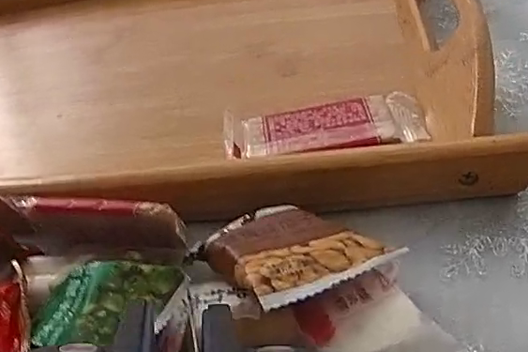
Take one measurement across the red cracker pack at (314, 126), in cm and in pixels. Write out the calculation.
Real span ≈ 8.9 cm
Edge pixels: (223, 136), (425, 115)
Span in the image = √((425 − 223)² + (136 − 115)²) = 203 px
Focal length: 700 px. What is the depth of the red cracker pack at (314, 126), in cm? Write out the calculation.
Distance = focal length × real span / span in the image = 700 × 8.9 / 203 = 30.7 cm
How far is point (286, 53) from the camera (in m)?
0.371
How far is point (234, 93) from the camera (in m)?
0.349
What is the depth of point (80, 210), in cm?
25.7
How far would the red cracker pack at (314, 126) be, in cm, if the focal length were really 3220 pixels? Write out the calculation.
Distance = focal length × real span / span in the image = 3220 × 8.9 / 203 = 141.2 cm
